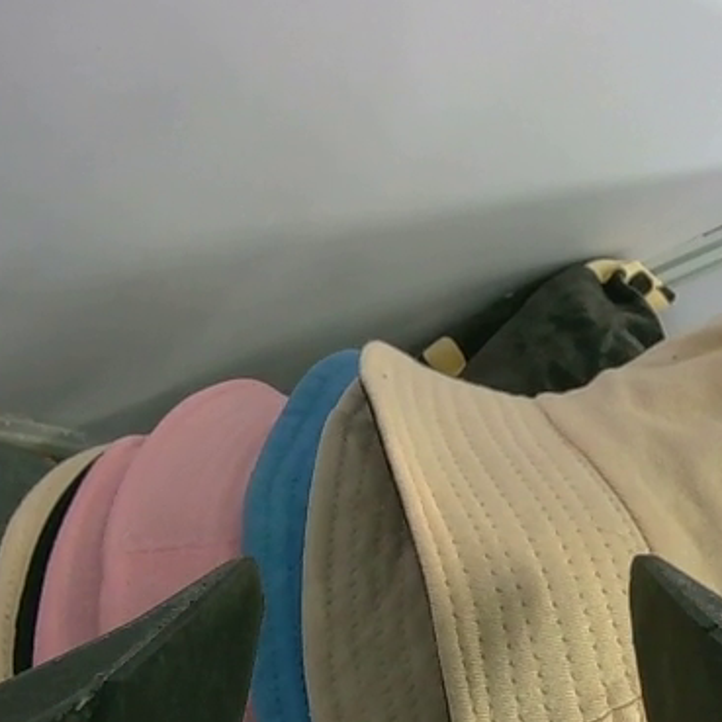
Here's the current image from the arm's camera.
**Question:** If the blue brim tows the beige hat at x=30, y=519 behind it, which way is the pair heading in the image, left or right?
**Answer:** Right

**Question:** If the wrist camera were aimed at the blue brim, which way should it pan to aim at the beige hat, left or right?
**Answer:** Left

